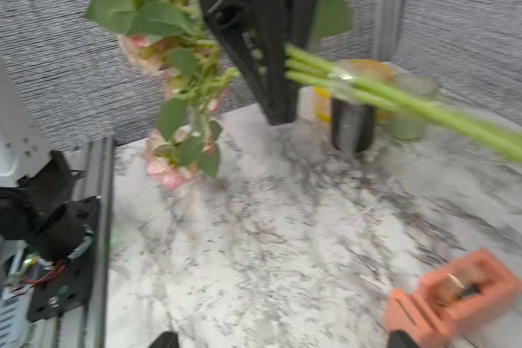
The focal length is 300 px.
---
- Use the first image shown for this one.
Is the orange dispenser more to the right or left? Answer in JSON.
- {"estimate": "right"}
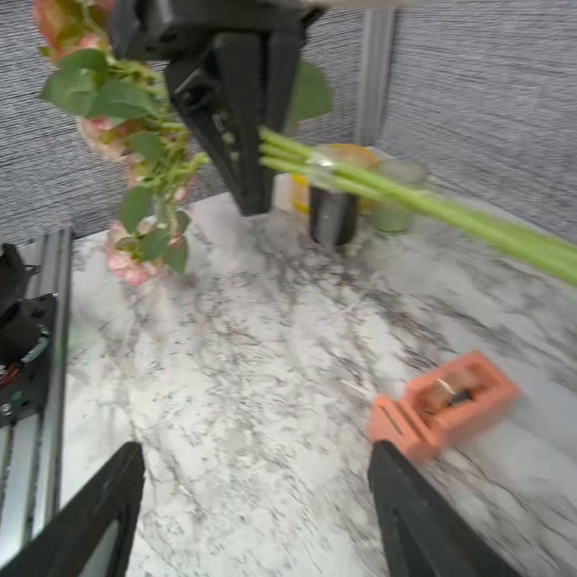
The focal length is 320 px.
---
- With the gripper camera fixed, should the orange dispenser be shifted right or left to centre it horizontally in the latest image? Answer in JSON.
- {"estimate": "left"}
